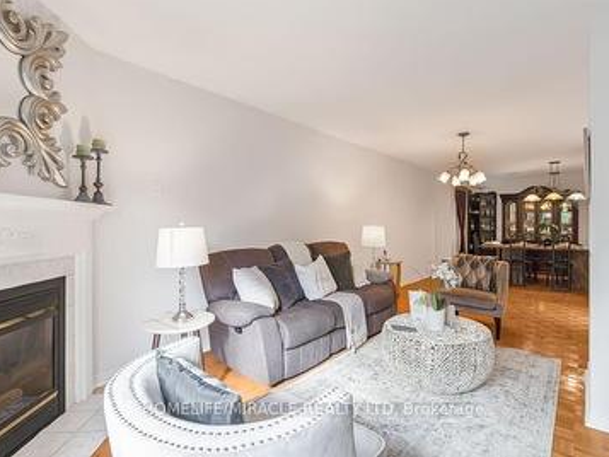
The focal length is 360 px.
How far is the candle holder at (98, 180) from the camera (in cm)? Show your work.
Edge pixels: (99, 146), (99, 204)
True size ≈ 38.7 cm
Apparent size = 204 - 146 = 58 px
Distance from the camera = focal length · true size / apparent size = 360 · 38.7 / 58 = 240.2 cm
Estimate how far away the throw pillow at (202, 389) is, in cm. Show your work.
Edge pixels: (157, 381), (243, 404)
True size ≈ 27.3 cm
Apparent size = √((243 - 157)² + (404 - 381)²) = 89 px
Distance from the camera = focal length · true size / apparent size = 360 · 27.3 / 89 = 110.4 cm
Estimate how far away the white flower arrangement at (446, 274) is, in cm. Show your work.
Edge pixels: (431, 275), (460, 275)
True size ≈ 24.3 cm
Apparent size = 460 - 431 = 29 px
Distance from the camera = focal length · true size / apparent size = 360 · 24.3 / 29 = 301.7 cm
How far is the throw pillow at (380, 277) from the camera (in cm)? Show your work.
Edge pixels: (366, 276), (392, 277)
True size ≈ 30.5 cm
Apparent size = √((392 - 366)² + (277 - 276)²) = 26 px
Distance from the camera = focal length · true size / apparent size = 360 · 30.5 / 26 = 422.3 cm
